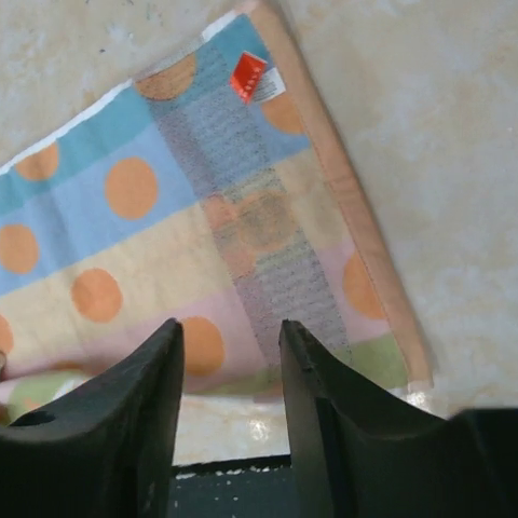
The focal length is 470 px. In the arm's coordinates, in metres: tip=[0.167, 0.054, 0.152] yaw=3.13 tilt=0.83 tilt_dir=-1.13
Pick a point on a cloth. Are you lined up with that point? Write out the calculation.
Cloth: pixel (181, 210)
Spot straight below the gripper: (343, 265)
Error right in the image ≈ -0.111 m
Error up in the image ≈ 0.030 m
Image right, in the arm's axes = (cos(yaw), sin(yaw)) = (cos(3.13), sin(3.13)) = (-1.000, 0.012)
Image up, in the arm's axes = (-sin(yaw), cos(yaw)) = (-0.012, -1.000)
Move = error right * image right + error up * image up = -0.111 * (-1.000, 0.012) + 0.030 * (-0.012, -1.000) = (0.111, -0.031) m
New position = tip + move = (0.167, 0.054) + (0.111, -0.031) = (0.278, 0.023) m
Distance to move = sqrt(0.111^2 + (-0.031)^2) = 0.115 m
Lined up (within 0.02 m)? 0.115 >= 0.02, so no
